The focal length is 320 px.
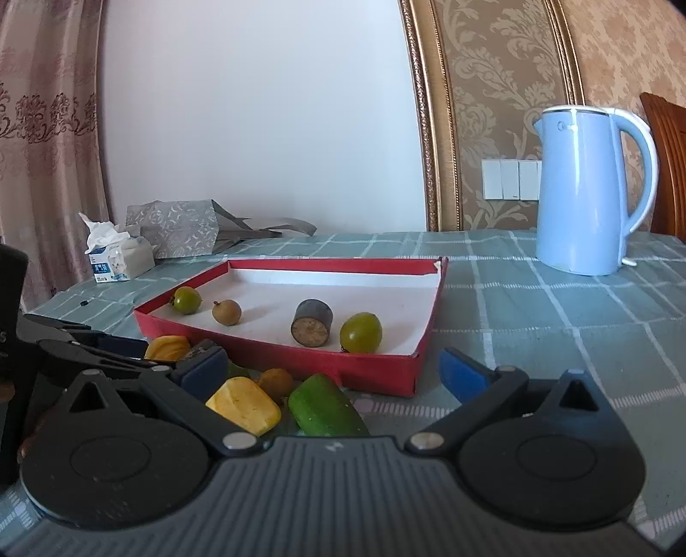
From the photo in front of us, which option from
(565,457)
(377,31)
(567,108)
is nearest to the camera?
(565,457)

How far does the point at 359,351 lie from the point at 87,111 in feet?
4.845

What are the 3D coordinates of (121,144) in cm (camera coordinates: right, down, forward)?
(-85.4, -51.9, 101.7)

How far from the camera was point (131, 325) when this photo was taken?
1.185ft

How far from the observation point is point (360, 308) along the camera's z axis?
1.113ft

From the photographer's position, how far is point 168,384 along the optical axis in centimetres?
7.6

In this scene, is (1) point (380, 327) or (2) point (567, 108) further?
(2) point (567, 108)

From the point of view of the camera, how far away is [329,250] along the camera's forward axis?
0.578 meters

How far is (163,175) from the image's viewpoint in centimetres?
99.4

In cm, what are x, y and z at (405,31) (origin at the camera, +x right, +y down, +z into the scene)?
(16.4, -53.7, 55.4)

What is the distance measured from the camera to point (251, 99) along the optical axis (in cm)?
81.4

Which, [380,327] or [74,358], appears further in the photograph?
[380,327]

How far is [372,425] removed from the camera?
0.615ft

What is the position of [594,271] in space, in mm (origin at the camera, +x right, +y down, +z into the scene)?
(356, -1, 328)

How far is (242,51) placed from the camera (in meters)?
0.769

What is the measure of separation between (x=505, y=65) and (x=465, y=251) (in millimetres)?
456

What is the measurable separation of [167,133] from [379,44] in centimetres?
75.3

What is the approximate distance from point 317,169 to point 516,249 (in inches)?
21.85

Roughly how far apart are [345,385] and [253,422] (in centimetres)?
7.2

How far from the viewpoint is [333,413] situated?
0.543 feet

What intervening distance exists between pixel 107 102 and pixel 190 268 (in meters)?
1.080

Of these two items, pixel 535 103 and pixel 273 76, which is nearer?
pixel 535 103

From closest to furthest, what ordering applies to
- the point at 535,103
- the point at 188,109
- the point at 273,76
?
the point at 535,103 → the point at 273,76 → the point at 188,109
